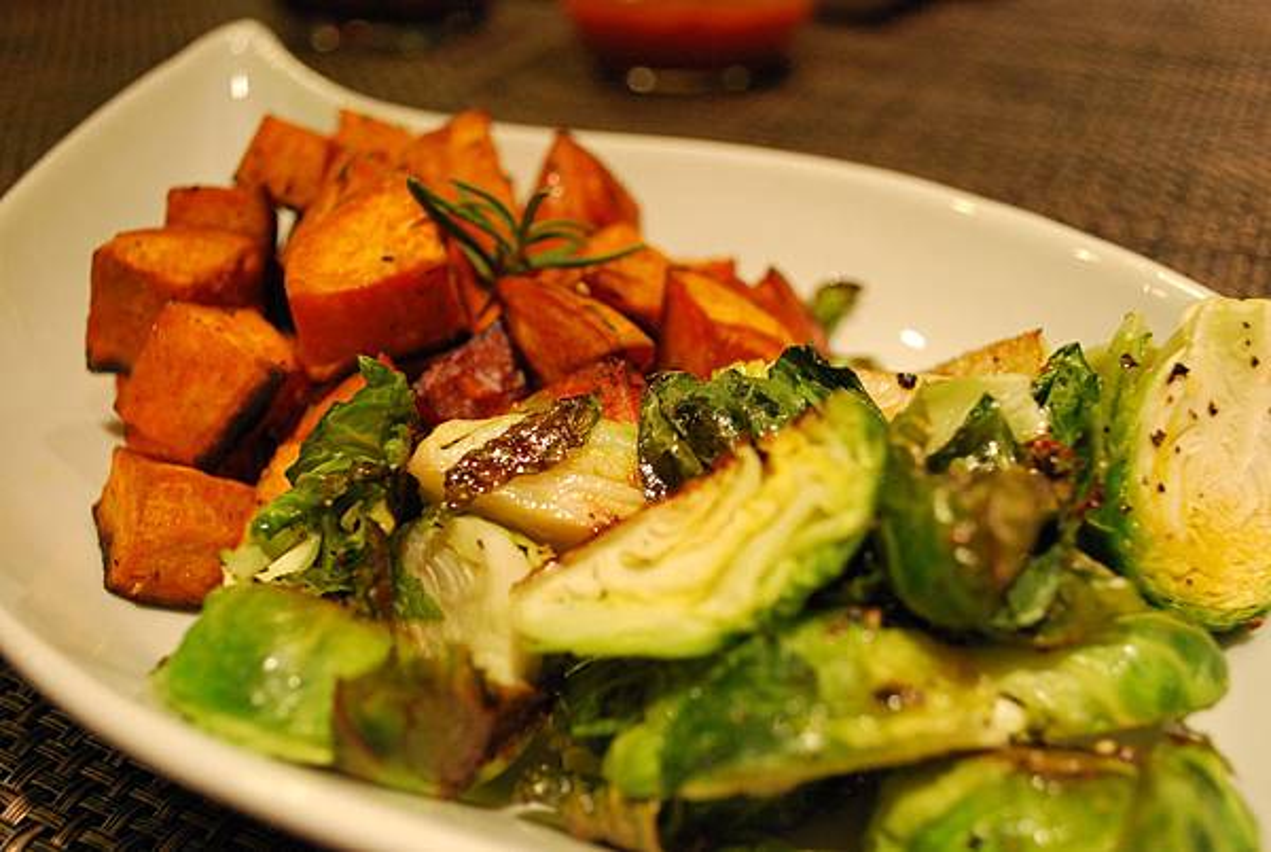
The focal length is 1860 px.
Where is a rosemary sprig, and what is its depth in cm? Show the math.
Position in the image: (509, 232)
Edge pixels: (412, 193), (640, 249)
Size in the image = √((640 − 412)² + (249 − 193)²) = 235 px
Real size ≈ 3.4 cm
Distance = focal length × real size ÷ size in the image = 1860 × 3.4 ÷ 235 = 26.9 cm
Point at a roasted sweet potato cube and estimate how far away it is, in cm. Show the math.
Position in the image: (371, 285)
Edge pixels: (301, 363), (426, 217)
Size in the image = √((426 − 301)² + (363 − 217)²) = 192 px
Real size ≈ 2.6 cm
Distance = focal length × real size ÷ size in the image = 1860 × 2.6 ÷ 192 = 25.2 cm
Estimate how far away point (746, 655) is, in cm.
18.6
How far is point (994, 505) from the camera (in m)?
0.187
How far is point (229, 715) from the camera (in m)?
0.193
